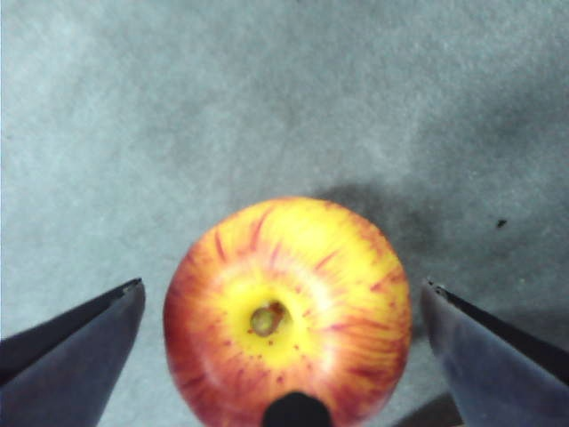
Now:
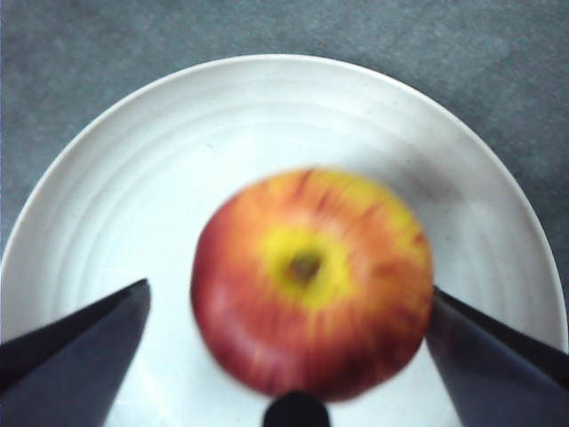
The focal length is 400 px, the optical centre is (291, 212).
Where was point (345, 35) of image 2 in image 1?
out of view
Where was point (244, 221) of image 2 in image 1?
moved
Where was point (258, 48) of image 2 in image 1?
out of view
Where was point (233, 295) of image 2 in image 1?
moved
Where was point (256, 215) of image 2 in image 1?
moved
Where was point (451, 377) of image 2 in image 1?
on the gripper
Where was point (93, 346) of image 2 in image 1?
on the gripper
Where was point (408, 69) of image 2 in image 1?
out of view
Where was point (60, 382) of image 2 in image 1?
on the gripper
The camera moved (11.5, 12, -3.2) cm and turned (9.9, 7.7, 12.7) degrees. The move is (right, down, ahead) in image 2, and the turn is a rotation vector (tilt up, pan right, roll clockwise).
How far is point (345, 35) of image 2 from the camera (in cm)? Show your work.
In image 1: out of view, so can't triangulate
Depth ≈ 17.8 cm
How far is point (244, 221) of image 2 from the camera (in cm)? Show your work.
In image 1: it moved, so can't triangulate
Depth ≈ 10.0 cm
